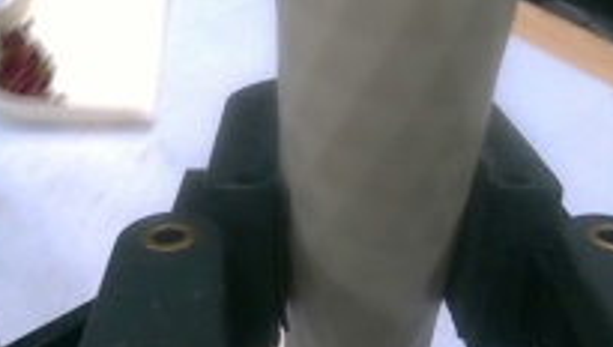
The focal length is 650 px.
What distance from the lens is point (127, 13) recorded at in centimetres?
47.9

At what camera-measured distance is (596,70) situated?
0.509 m

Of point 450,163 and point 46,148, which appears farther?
point 46,148

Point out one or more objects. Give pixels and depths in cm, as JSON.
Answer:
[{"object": "red-capped handle", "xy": [408, 58], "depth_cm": 6.2}]

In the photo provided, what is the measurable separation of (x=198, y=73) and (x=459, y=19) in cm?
38.2

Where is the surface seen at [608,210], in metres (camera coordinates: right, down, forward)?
(0.168, 0.020, 0.365)

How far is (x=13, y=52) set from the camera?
0.406m

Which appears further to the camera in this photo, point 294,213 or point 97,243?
point 97,243

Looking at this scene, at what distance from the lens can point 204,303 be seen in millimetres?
63

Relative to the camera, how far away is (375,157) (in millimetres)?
70

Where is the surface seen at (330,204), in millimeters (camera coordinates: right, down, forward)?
(3, 4, 76)

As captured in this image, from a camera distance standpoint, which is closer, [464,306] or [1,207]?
[464,306]

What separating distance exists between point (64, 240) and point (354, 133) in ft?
0.913

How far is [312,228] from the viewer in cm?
8.0

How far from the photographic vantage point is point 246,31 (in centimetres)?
47.5

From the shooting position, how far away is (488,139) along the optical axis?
0.087m

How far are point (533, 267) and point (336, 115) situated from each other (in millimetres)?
32

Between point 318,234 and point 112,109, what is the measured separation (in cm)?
33.6
